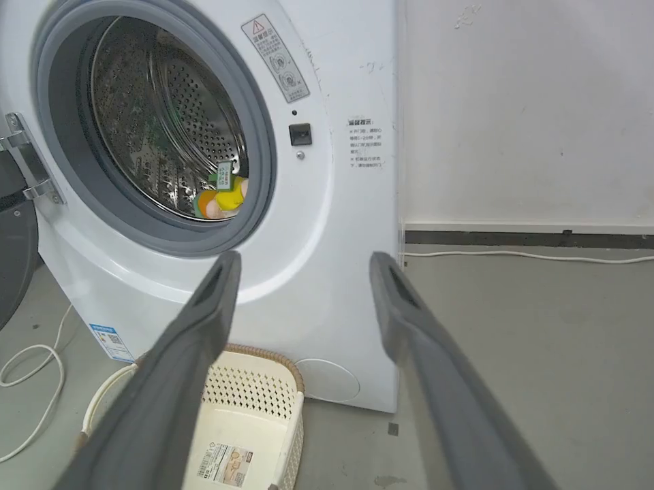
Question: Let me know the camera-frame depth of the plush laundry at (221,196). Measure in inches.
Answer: From the viewpoint of this photo, the plush laundry at (221,196) is 21.9 in away.

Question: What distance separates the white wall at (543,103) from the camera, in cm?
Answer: The white wall at (543,103) appears at a camera distance of 73.6 cm.

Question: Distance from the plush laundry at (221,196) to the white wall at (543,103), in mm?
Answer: The distance of the white wall at (543,103) from the plush laundry at (221,196) is about 701 mm.

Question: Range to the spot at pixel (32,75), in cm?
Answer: The spot at pixel (32,75) has a depth from the camera of 37.3 cm.

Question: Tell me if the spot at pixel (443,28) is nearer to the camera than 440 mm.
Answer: No

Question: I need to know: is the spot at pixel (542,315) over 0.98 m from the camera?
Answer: No

